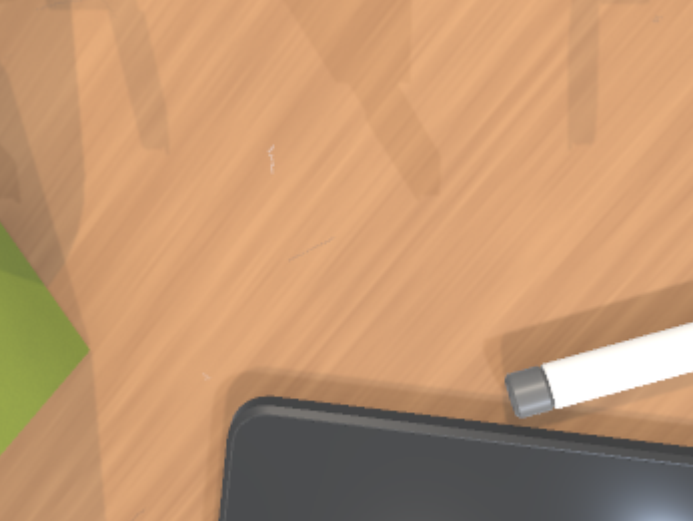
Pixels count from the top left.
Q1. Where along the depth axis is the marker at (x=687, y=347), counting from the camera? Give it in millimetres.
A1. The depth is 175 mm.

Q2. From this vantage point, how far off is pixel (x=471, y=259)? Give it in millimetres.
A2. About 181 mm.

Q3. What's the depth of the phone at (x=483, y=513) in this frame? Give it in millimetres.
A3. About 192 mm.

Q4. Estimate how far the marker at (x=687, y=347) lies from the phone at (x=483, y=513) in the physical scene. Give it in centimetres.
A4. It's about 7 cm.

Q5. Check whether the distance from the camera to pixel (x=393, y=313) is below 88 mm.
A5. No.

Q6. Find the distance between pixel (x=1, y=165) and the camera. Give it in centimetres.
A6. Around 18 cm.

